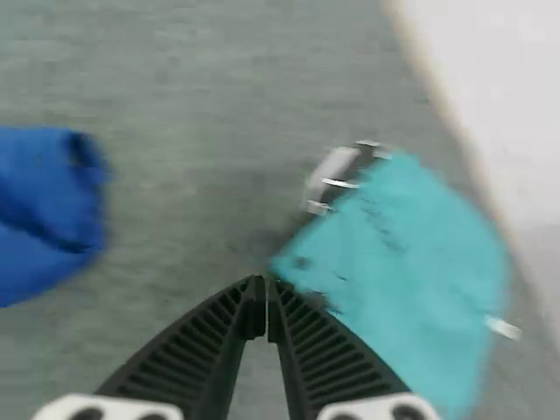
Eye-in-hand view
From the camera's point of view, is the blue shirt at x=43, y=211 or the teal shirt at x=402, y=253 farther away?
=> the teal shirt
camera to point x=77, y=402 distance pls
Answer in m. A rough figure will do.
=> about 0.07 m
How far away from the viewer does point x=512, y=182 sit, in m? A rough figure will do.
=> about 0.44 m
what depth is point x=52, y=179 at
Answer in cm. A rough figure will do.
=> about 24 cm
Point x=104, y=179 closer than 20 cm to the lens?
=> no
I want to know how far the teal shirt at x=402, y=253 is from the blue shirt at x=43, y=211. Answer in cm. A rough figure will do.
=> about 24 cm
